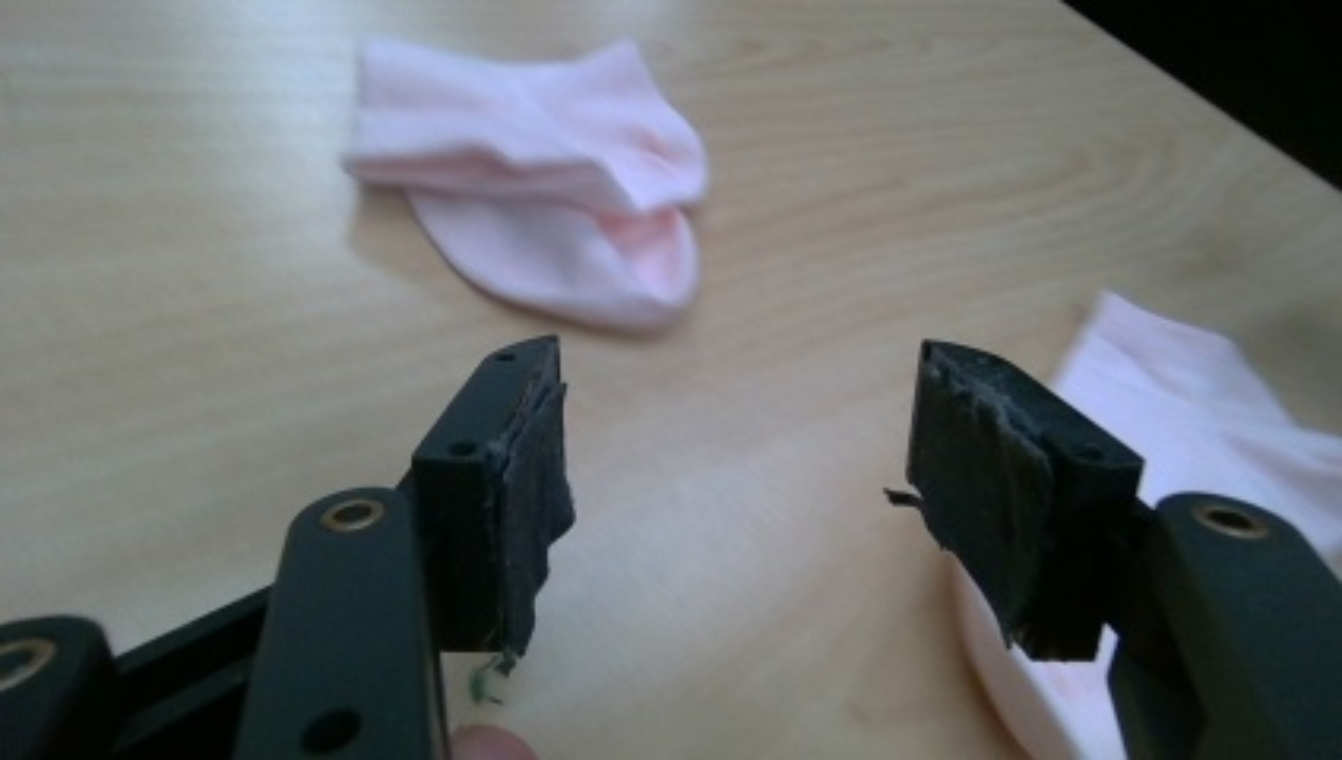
gripper opening for the small pink sock located at (542, 156): 84 mm
camera range to the small pink sock located at (542, 156): 159 mm
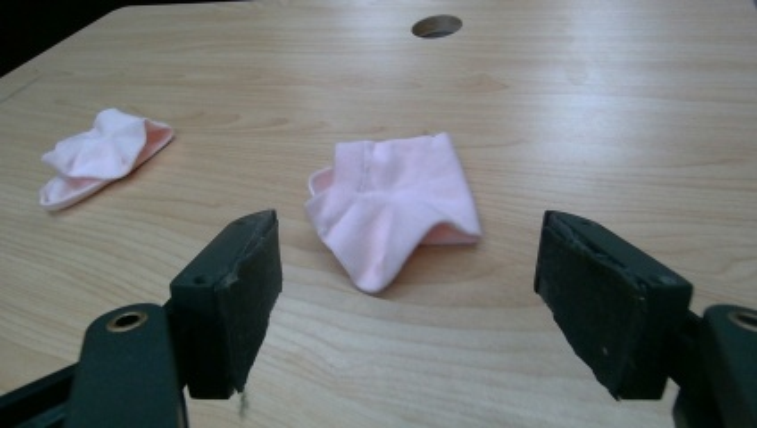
camera range to the small pink sock located at (390, 204): 219 mm
